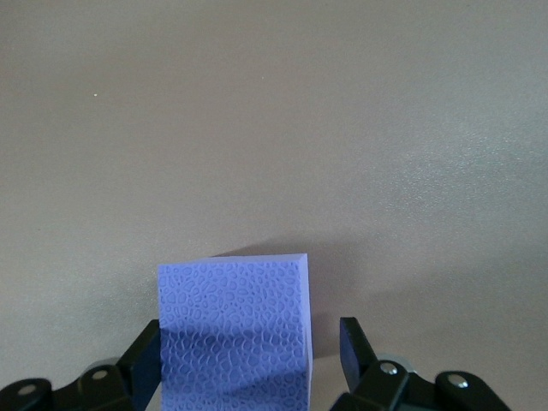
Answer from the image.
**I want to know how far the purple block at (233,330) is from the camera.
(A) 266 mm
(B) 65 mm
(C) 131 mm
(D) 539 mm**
(C) 131 mm

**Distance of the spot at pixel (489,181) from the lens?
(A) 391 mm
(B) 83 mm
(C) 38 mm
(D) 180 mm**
(D) 180 mm

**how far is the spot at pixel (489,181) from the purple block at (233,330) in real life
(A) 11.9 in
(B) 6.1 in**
(B) 6.1 in

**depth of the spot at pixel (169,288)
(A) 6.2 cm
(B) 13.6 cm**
(B) 13.6 cm

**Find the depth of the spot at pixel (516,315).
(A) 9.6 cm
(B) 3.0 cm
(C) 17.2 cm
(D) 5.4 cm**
(C) 17.2 cm

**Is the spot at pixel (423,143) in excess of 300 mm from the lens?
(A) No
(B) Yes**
(A) No

